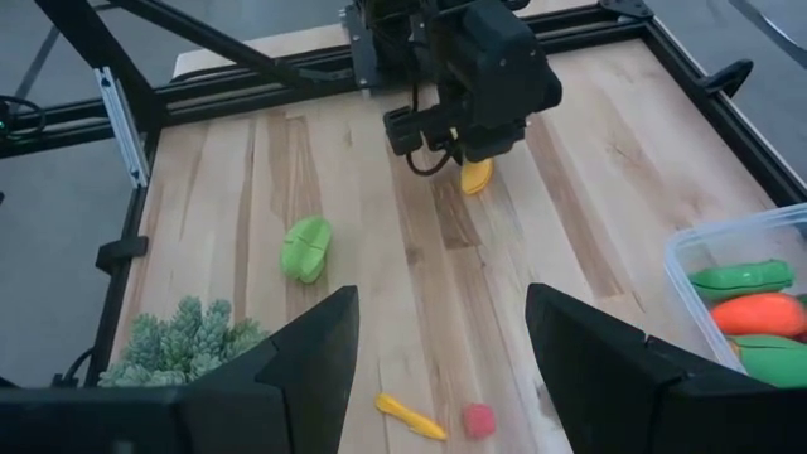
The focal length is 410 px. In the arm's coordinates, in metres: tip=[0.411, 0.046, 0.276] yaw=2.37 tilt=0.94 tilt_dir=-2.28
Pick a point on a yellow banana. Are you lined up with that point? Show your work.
Yellow banana: at (421, 424)
Spot straight below the gripper: (445, 433)
Gap right in the picture ≈ -0.019 m
Gap up in the picture ≈ 0.007 m
Picture right, in the arm's axes = (cos(yaw), sin(yaw)) = (cos(2.37), sin(2.37)) = (-0.717, 0.697)
Picture up, in the arm's axes = (-sin(yaw), cos(yaw)) = (-0.697, -0.717)
Move = gap right × picture right + gap up × picture up = -0.019 × (-0.717, 0.697) + 0.007 × (-0.697, -0.717) = (0.009, -0.018) m
New position = tip + move = (0.411, 0.046) + (0.009, -0.018) = (0.420, 0.028) m
Length of the move = √(0.009² + (-0.018)²) = 0.02012 m
Lined up (within 0.02 m)? 0.02012 ≥ 0.02, so no
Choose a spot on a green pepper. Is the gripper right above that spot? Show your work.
Green pepper: at (721, 283)
Spot straight below the gripper: (445, 433)
Gap right in the picture ≈ 0.258 m
Gap up in the picture ≈ 0.119 m
Picture right, in the arm's axes = (cos(yaw), sin(yaw)) = (cos(2.37), sin(2.37)) = (-0.717, 0.697)
Picture up, in the arm's axes = (-sin(yaw), cos(yaw)) = (-0.697, -0.717)
Move = gap right × picture right + gap up × picture up = 0.258 × (-0.717, 0.697) + 0.119 × (-0.697, -0.717) = (-0.268, 0.095) m
New position = tip + move = (0.411, 0.046) + (-0.268, 0.095) = (0.143, 0.141) m
Length of the move = √((-0.268)² + 0.095²) = 0.284 m
Lined up (within 0.02 m)? 0.284 ≥ 0.02, so no
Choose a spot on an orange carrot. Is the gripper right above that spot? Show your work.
Orange carrot: at (763, 313)
Spot straight below the gripper: (445, 433)
Gap right in the picture ≈ 0.273 m
Gap up in the picture ≈ 0.086 m
Picture right, in the arm's axes = (cos(yaw), sin(yaw)) = (cos(2.37), sin(2.37)) = (-0.717, 0.697)
Picture up, in the arm's axes = (-sin(yaw), cos(yaw)) = (-0.697, -0.717)
Move = gap right × picture right + gap up × picture up = 0.273 × (-0.717, 0.697) + 0.086 × (-0.697, -0.717) = (-0.256, 0.129) m
New position = tip + move = (0.411, 0.046) + (-0.256, 0.129) = (0.155, 0.175) m
Length of the move = √((-0.256)² + 0.129²) = 0.287 m
Lined up (within 0.02 m)? 0.287 ≥ 0.02, so no
